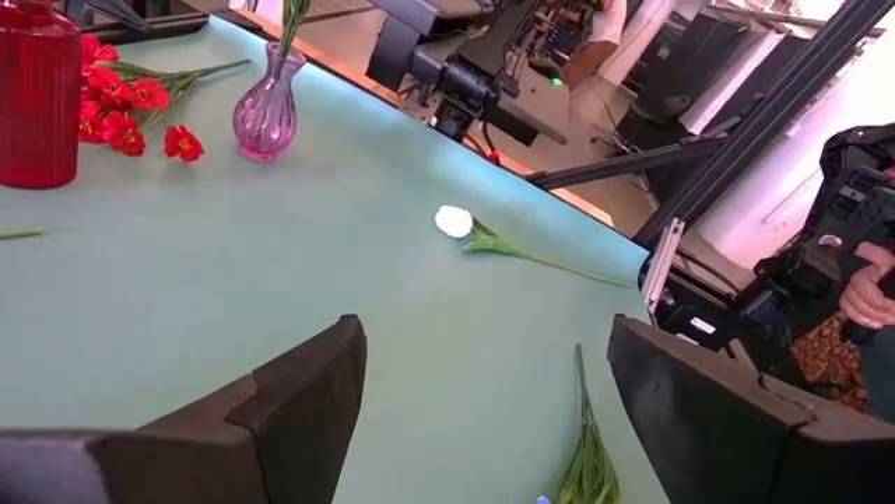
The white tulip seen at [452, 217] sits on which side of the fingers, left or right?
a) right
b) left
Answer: b
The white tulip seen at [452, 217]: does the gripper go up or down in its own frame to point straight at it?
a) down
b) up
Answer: a
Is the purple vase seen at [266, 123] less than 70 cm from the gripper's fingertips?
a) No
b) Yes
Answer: b
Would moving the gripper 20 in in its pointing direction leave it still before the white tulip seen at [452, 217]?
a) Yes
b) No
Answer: b
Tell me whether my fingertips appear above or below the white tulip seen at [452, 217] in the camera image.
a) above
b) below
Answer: b
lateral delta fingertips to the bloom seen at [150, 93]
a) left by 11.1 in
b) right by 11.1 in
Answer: a
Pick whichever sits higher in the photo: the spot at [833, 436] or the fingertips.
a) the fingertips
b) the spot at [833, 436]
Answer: a
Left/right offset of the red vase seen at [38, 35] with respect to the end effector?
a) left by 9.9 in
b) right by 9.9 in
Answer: a
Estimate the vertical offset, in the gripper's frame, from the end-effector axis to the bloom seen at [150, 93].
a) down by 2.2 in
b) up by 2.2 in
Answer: b
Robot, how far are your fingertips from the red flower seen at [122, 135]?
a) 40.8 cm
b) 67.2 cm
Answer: a
